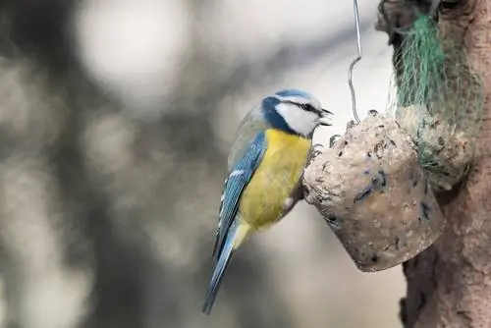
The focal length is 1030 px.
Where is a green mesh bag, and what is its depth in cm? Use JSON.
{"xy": [436, 102], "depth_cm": 49.4}
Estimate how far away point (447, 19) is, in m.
0.508
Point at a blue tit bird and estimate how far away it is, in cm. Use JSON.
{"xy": [263, 172], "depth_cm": 51.9}
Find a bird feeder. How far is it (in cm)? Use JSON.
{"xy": [374, 193], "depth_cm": 43.0}
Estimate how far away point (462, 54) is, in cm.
50.5
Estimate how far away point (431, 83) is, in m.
0.497
